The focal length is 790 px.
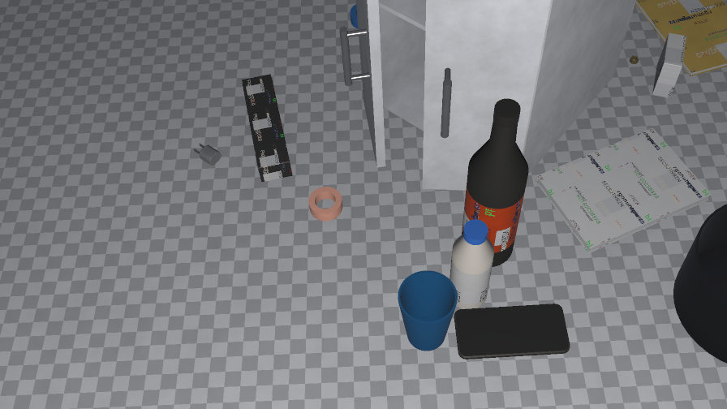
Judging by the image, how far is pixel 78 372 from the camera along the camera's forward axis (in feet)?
3.540

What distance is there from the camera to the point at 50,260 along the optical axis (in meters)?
1.183

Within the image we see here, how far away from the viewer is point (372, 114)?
116.2 centimetres

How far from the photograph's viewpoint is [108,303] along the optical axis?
113.7 cm

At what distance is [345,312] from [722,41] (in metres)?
0.807

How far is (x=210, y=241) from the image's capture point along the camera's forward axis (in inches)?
46.76

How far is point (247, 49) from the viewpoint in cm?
141.4

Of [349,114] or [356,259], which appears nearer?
[356,259]

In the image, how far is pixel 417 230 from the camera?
1180 millimetres

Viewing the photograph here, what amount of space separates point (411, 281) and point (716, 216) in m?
0.416

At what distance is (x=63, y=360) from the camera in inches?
42.89

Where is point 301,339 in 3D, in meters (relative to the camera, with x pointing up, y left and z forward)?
(-0.186, 0.085, 1.090)

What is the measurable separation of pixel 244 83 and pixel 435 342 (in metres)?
0.553

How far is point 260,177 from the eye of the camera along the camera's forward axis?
123.4 centimetres

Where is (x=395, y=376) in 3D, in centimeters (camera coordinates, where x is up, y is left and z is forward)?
(-22.9, -4.3, 105.2)

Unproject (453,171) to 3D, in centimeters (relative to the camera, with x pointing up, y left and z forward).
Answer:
(4.9, -13.3, 117.7)

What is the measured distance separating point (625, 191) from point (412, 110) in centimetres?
35.9

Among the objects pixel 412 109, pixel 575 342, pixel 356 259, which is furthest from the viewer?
pixel 412 109

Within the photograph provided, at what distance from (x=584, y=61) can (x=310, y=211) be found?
46.1 cm

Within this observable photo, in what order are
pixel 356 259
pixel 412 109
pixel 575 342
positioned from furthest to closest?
1. pixel 412 109
2. pixel 356 259
3. pixel 575 342

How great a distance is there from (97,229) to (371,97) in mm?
464

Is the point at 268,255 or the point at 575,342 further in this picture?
the point at 268,255

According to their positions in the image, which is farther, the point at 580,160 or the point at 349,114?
the point at 349,114
